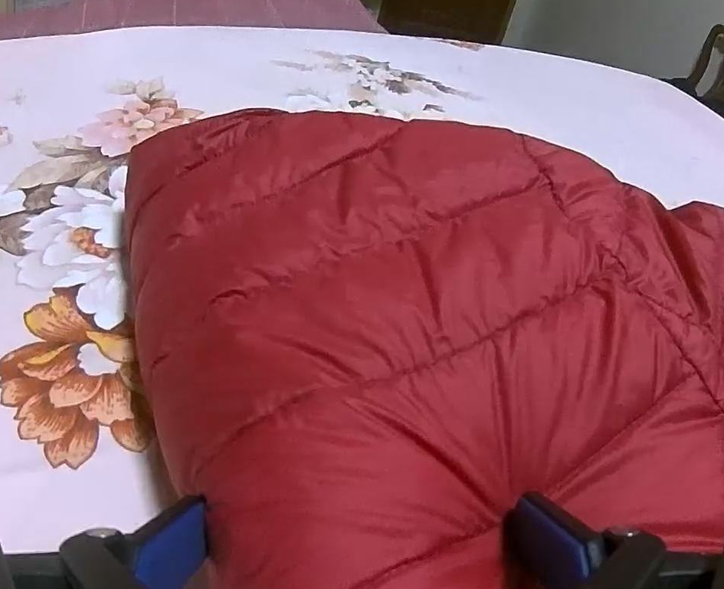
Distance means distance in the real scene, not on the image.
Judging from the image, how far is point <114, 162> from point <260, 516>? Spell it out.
Two hundred seventy-three millimetres.
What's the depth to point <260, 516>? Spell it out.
One hundred twenty-five millimetres.
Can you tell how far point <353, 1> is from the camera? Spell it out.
One thousand seven hundred sixty-eight millimetres.
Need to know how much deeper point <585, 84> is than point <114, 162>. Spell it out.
Three hundred forty-nine millimetres.
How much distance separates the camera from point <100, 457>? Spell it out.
One hundred eighty-one millimetres.
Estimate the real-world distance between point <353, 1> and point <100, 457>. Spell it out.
One thousand nine hundred ten millimetres.
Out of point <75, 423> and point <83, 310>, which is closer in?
Point <75, 423>.
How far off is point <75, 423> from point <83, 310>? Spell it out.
Sixty millimetres.
